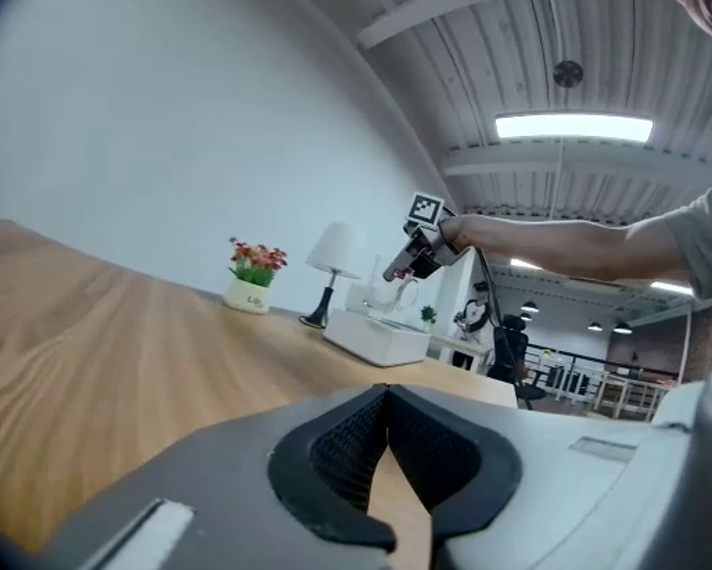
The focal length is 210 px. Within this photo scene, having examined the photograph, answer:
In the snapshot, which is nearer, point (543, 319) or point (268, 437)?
point (268, 437)

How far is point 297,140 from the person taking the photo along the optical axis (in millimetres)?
1116

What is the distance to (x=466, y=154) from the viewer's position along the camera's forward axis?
6.429 feet

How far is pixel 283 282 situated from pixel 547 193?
3.325 metres

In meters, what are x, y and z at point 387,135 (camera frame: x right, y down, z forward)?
(0.263, -1.359, 1.613)

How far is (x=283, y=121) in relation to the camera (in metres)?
1.020

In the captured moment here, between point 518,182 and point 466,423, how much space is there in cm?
323.1

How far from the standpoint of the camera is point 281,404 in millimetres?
196

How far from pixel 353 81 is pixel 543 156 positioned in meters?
1.952

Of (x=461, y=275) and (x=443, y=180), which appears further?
(x=461, y=275)

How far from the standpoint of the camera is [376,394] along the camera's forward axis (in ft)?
0.311

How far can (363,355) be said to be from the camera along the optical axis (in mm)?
442

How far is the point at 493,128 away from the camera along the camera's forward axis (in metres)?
1.588

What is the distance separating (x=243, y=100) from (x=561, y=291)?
5448 millimetres

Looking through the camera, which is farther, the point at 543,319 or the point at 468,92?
the point at 543,319

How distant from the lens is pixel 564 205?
200.5 cm

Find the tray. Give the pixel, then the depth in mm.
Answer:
[377, 339], 434 mm

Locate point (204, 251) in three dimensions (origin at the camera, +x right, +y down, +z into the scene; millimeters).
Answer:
(-769, -158, 936)
